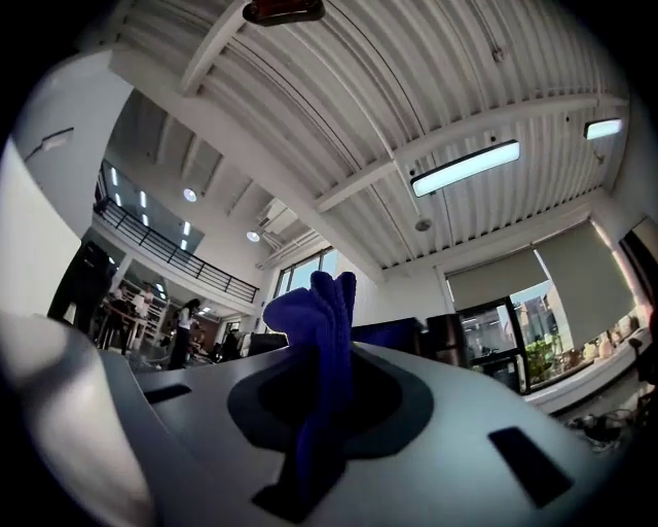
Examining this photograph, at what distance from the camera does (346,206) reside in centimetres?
199.4

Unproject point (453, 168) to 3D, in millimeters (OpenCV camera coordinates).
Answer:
(1091, -888, 1077)

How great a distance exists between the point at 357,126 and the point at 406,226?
5.004 ft

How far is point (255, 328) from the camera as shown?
19.151ft

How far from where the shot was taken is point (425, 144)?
3.619 feet

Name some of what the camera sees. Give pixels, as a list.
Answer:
- cloth (319, 330)

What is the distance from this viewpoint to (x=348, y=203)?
1955mm

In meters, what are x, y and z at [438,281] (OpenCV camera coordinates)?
(1.843, 0.281, 2.456)

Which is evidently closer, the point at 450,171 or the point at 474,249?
the point at 450,171

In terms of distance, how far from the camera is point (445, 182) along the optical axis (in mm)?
1202

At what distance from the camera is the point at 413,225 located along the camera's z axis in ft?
7.103

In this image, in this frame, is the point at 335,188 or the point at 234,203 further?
the point at 234,203

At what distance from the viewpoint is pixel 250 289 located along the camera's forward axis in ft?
22.115

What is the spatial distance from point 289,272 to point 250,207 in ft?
10.664

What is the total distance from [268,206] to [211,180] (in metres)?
2.775

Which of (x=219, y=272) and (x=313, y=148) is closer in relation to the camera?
(x=313, y=148)

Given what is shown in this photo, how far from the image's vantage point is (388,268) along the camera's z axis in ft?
10.315

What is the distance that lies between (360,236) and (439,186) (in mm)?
1361
